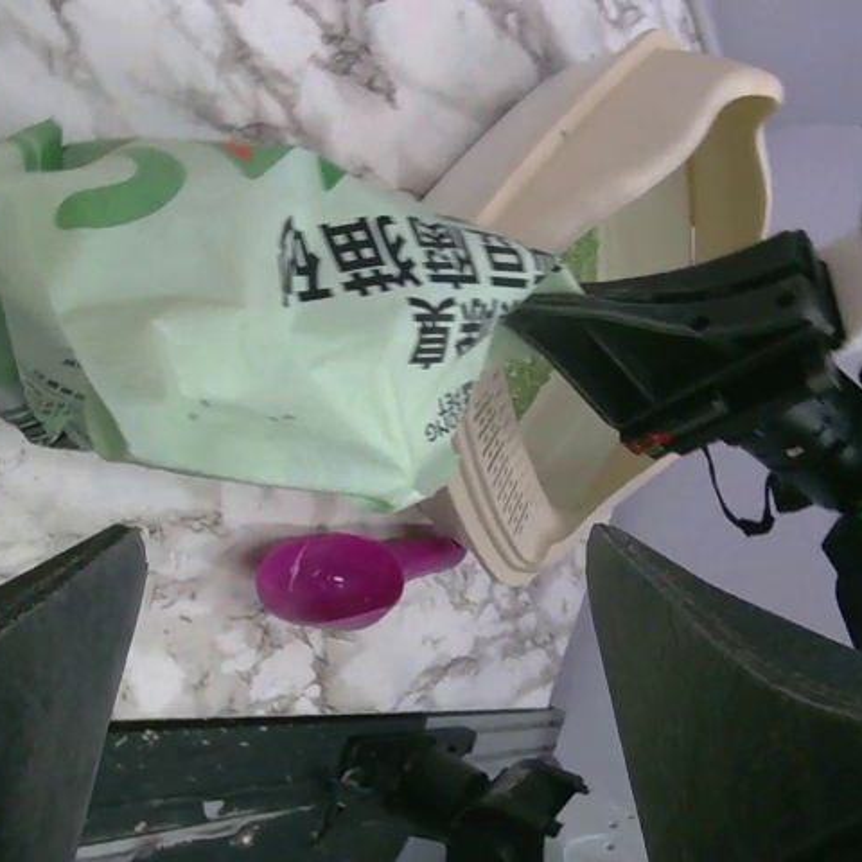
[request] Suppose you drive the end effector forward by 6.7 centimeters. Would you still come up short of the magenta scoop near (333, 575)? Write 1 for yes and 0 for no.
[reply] 1
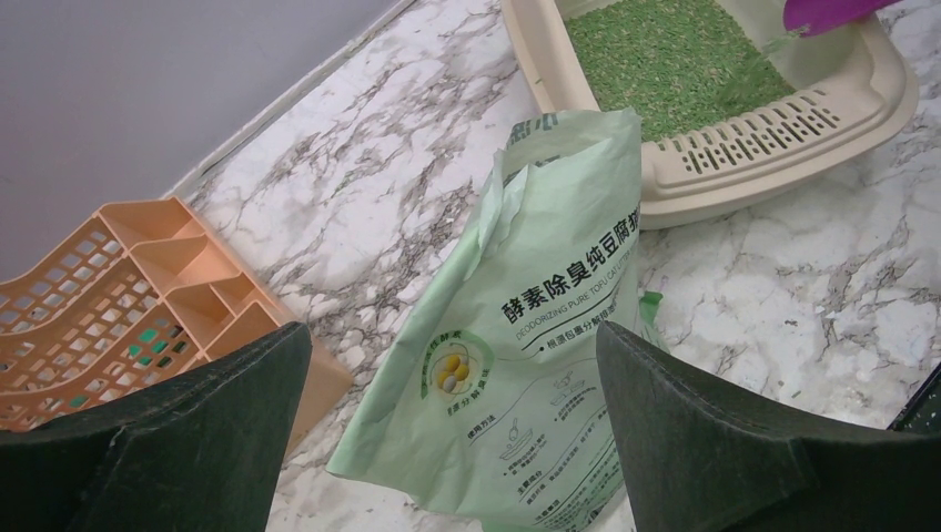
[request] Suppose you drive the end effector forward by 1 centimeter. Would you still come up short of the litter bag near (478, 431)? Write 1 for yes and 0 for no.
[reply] 1
